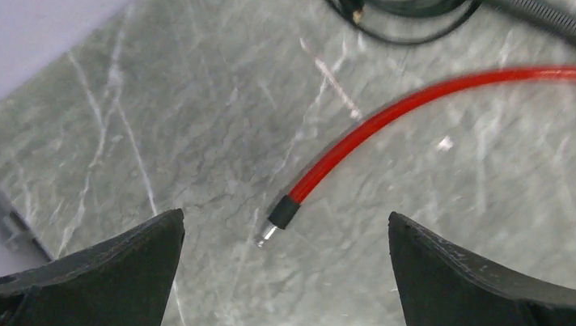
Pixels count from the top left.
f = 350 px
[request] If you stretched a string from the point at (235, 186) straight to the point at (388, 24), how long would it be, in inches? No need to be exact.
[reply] approximately 8in
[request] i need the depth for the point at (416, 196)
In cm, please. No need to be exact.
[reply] approximately 30cm
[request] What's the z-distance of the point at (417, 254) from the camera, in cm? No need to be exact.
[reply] approximately 11cm
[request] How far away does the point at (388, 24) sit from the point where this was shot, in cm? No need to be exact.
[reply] approximately 31cm
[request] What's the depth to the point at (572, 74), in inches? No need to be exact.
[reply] approximately 12in
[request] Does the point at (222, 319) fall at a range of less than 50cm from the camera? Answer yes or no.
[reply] yes
